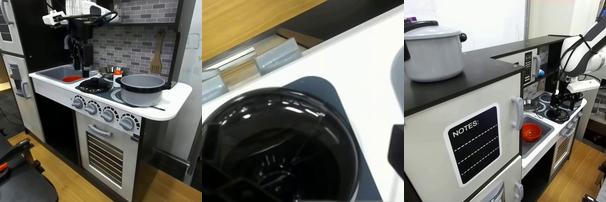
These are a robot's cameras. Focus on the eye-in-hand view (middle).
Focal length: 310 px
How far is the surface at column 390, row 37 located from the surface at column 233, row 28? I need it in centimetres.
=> Roughly 51.0 centimetres in a straight line.
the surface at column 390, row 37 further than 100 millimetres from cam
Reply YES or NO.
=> YES
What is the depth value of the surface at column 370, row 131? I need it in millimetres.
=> About 229 millimetres.
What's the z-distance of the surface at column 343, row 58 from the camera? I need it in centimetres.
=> Its depth is about 20.6 centimetres.
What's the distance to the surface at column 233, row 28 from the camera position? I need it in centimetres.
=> About 65.8 centimetres from the camera.
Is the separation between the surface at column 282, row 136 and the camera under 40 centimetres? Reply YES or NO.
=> YES
